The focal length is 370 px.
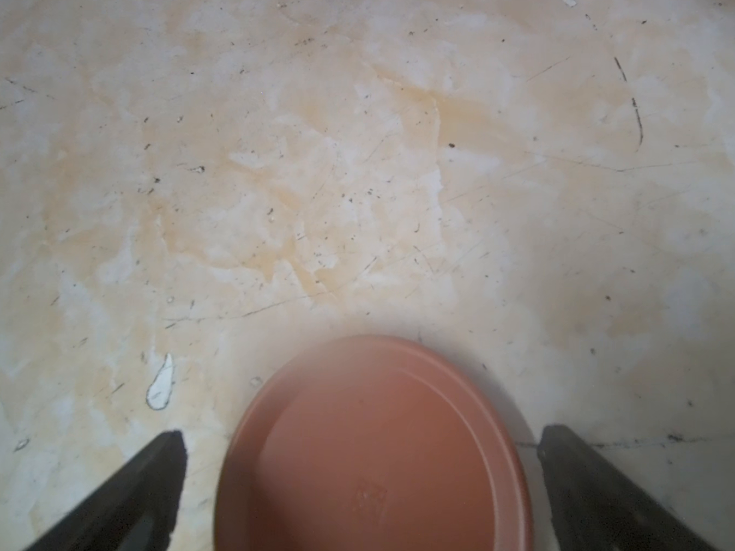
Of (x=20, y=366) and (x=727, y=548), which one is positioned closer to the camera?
(x=727, y=548)

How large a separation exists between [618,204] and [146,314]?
185mm

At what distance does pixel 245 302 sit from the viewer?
13.6 centimetres

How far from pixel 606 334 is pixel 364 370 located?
83mm

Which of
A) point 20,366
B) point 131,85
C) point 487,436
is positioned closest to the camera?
point 487,436

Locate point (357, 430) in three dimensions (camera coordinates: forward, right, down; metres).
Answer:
(0.111, -0.003, 0.043)

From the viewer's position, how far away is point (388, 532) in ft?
0.345

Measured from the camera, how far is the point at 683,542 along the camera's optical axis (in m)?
0.065

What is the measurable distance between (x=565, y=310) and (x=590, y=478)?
0.062 metres

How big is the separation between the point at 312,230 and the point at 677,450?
13.6 centimetres

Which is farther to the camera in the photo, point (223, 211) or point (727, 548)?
point (223, 211)

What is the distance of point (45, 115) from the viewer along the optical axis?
17.2 centimetres

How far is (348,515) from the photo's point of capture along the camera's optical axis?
4.21 inches

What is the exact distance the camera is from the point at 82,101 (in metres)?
0.175

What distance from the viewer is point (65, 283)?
141 mm

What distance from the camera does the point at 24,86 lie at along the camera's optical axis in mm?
180

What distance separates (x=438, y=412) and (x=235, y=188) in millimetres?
114

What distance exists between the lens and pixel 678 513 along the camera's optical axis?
0.110 metres

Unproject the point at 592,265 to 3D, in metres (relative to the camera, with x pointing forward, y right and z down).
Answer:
(0.136, 0.082, -0.004)

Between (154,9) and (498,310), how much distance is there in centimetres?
23.7

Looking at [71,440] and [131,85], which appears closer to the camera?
[71,440]

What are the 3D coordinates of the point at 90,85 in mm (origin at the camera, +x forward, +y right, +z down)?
(179, -142, -91)

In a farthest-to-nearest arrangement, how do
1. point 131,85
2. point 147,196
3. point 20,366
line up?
point 131,85 > point 147,196 > point 20,366
